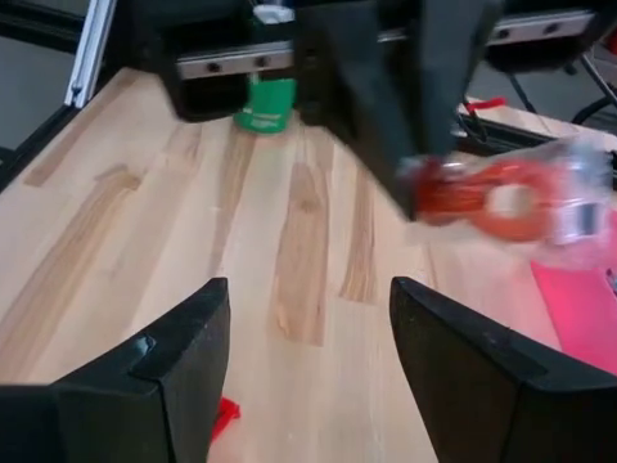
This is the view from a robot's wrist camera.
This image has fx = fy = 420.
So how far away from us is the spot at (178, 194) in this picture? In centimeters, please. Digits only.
37
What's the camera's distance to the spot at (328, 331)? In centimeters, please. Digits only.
31
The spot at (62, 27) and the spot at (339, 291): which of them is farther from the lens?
spot at (62, 27)
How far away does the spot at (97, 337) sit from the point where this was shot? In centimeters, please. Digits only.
26
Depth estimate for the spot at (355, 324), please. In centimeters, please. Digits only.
32
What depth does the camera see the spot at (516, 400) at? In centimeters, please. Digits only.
6
